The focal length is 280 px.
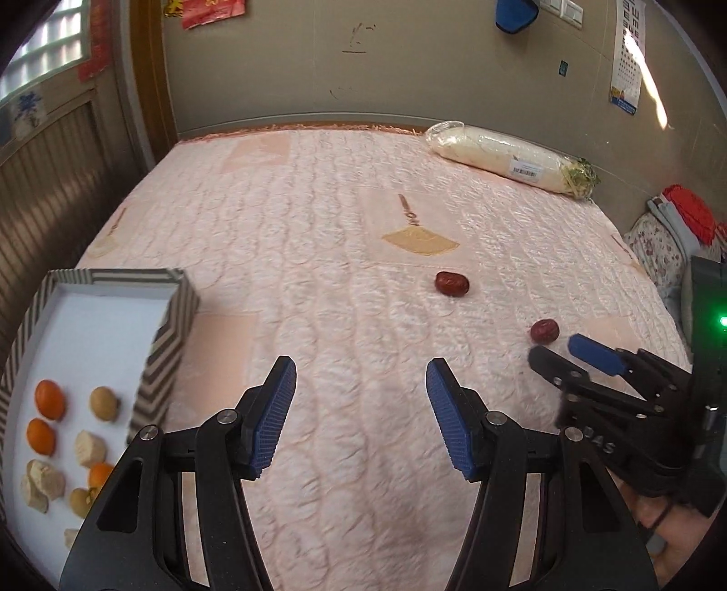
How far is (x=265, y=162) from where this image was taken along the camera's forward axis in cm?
35.6

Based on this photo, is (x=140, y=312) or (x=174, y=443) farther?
(x=140, y=312)

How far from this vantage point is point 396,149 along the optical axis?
1.330 ft

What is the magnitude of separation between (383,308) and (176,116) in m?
0.742

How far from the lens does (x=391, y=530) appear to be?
0.376 feet

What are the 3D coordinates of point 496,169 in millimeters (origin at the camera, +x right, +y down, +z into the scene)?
(215, -200, 367)

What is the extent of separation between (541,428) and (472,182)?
13.05 inches

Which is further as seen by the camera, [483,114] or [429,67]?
[483,114]

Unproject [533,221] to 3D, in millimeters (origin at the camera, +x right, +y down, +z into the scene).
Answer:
(232, -102, 313)

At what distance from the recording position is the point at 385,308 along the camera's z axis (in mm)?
211

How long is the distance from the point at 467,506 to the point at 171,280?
25.6 centimetres

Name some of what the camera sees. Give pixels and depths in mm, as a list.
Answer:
- striped box (168, 318): 153 mm

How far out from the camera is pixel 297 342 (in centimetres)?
18.8

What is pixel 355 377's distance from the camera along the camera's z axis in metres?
0.175

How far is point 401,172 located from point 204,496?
1.277 feet

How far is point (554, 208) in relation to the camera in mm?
349

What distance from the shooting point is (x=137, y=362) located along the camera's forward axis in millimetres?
160

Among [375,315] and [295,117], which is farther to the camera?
[295,117]
